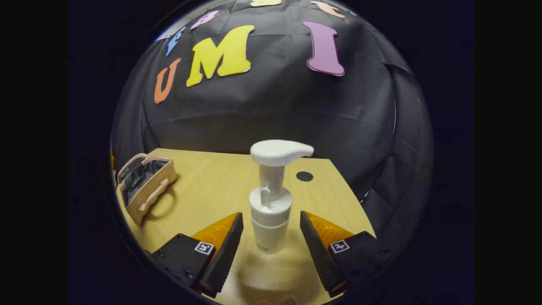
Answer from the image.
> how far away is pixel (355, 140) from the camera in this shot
54.2 centimeters
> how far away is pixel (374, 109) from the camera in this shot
44.8 centimeters
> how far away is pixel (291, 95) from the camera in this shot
48.0 centimeters
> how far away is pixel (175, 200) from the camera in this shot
32.1 centimeters
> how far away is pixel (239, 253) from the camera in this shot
20.3 centimeters
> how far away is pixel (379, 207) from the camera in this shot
58.8 centimeters
